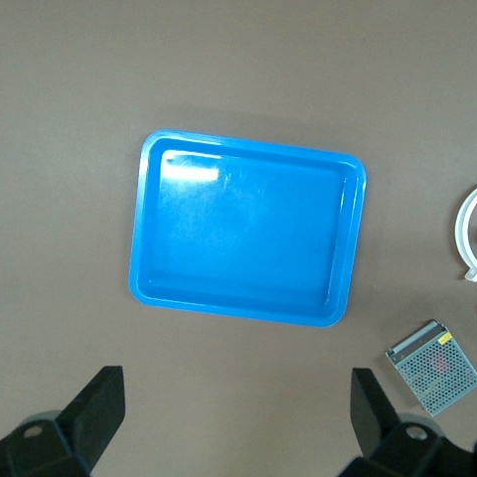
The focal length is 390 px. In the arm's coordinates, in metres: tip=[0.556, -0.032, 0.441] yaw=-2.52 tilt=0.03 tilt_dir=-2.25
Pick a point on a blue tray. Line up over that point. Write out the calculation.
Blue tray: at (248, 238)
Where the gripper would land: (248, 259)
Gap right in the picture ≈ 0.002 m
Gap up in the picture ≈ 0.033 m
Picture right, in the arm's axes = (cos(yaw), sin(yaw)) = (cos(-2.52), sin(-2.52)) = (-0.813, -0.582)
Picture up, in the arm's axes = (-sin(yaw), cos(yaw)) = (0.582, -0.813)
Move = gap right × picture right + gap up × picture up = 0.002 × (-0.813, -0.582) + 0.033 × (0.582, -0.813) = (0.018, -0.028) m
Goal = tip + move = (0.556, -0.032) + (0.018, -0.028) = (0.574, -0.060) m
Length of the move = √(0.018² + (-0.028)²) = 0.033 m
Already lined up (within 0.02 m)? 0.033 ≥ 0.02, so no
